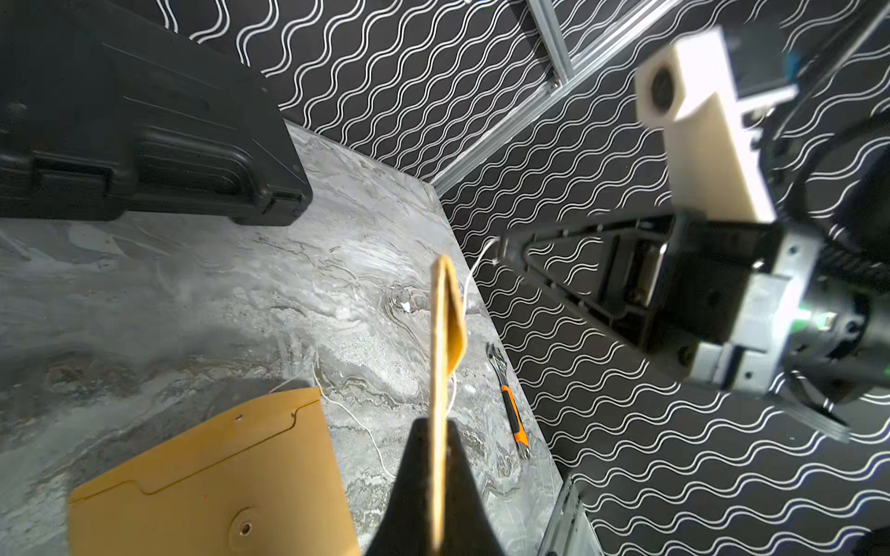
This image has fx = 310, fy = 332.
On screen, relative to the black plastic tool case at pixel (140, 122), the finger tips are lower.
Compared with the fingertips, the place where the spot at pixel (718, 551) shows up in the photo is lower.
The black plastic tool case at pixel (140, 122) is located 308mm from the end effector's fingertips.
